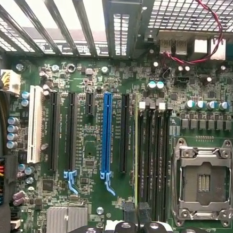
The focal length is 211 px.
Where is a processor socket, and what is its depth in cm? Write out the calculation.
Pixel: (206, 181)
Edge pixels: (204, 147), (204, 220)
Size in the image = 220 - 147 = 73 px
Actual size ≈ 8.5 cm
Depth = focal length * actual size / size in the image = 211 * 8.5 / 73 = 24.6 cm
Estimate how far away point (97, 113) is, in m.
0.250
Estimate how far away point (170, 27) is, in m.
0.215
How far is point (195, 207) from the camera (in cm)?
24.4
